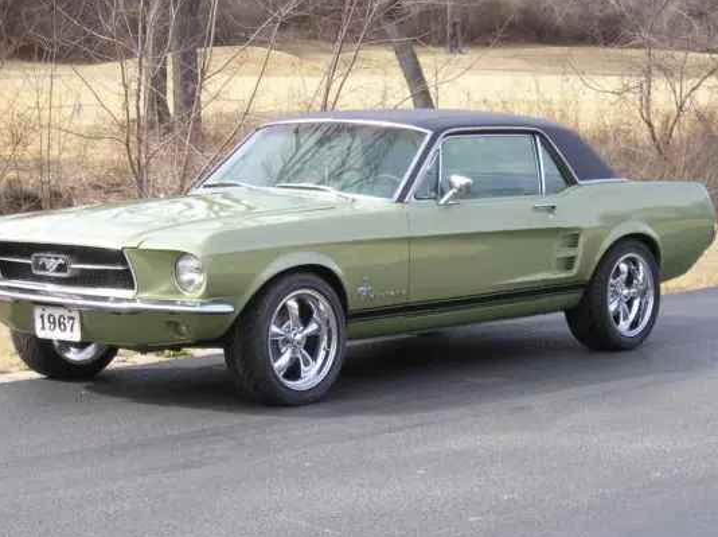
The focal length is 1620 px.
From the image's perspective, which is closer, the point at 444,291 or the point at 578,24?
the point at 444,291

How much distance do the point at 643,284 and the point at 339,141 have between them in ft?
7.73

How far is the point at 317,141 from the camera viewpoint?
9584mm

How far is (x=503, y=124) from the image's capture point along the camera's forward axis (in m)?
10.0

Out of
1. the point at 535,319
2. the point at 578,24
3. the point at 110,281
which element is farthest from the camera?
the point at 578,24

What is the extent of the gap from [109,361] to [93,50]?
28.5 ft

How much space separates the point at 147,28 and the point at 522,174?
269 inches

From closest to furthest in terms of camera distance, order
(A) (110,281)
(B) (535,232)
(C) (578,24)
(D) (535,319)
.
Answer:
(A) (110,281) → (B) (535,232) → (D) (535,319) → (C) (578,24)

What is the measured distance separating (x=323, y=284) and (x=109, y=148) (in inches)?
477

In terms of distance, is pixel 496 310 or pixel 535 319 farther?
pixel 535 319

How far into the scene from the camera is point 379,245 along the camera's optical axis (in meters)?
8.70

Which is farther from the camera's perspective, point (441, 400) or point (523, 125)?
point (523, 125)

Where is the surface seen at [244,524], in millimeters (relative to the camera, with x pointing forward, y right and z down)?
(6042, -429, 954)

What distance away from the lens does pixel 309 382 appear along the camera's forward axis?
27.6 ft

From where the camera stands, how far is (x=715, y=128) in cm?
2387

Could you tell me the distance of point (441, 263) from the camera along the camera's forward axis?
356 inches

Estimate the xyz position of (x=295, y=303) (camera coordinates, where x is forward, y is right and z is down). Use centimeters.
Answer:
(837, -33, 18)

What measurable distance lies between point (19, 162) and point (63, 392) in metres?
12.2

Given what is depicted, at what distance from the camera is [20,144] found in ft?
65.0

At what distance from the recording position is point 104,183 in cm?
1899

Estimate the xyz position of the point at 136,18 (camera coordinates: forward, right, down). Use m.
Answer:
(17.79, -2.46, -2.76)

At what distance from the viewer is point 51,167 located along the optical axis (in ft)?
67.6

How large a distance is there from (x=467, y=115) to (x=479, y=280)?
1.22 m
